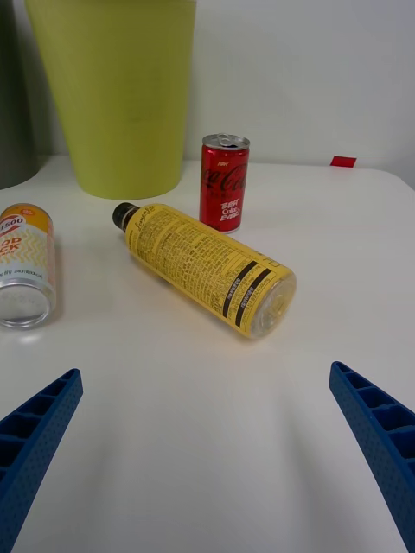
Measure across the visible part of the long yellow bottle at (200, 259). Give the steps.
Actual size: about 6.0 cm
Endpoints: (183, 292), (216, 231)
Apparent size = sqrt((216 - 183)^2 + (292 - 231)^2) = 69 px
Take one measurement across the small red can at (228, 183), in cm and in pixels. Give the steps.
Actual size: about 5.0 cm
Endpoints: (201, 180), (245, 185)
Apparent size = sqrt((245 - 201)^2 + (185 - 180)^2) = 44 px
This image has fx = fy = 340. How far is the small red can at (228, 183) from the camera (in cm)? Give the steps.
Distance = focal length * actual size / apparent size = 340 * 5.0 / 44 = 38.6 cm
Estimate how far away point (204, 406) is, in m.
0.234
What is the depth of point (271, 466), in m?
0.205
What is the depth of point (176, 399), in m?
0.237
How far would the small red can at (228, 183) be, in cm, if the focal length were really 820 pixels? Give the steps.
Distance = focal length * actual size / apparent size = 820 * 5.0 / 44 = 93.2 cm
